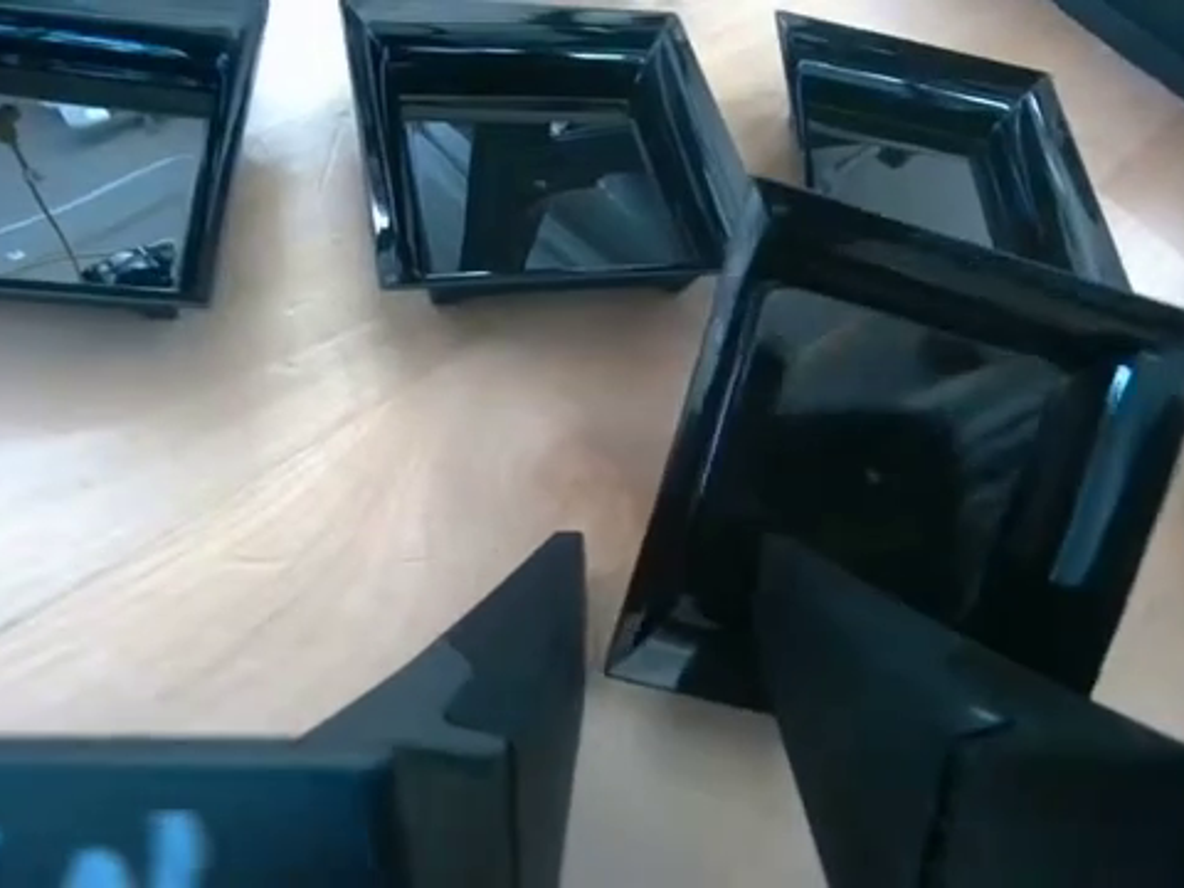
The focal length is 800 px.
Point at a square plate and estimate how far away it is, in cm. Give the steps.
Position in the image: (943, 393)
Endpoints: (681, 424), (1135, 566)
Span in the image = sqrt((1135 - 681)^2 + (566 - 424)^2) = 476 px
Actual span: about 6.2 cm
Distance = focal length * actual span / span in the image = 800 * 6.2 / 476 = 10.4 cm
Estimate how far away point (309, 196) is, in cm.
16.1
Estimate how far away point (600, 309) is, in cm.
16.4
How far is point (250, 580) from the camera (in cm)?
12.4
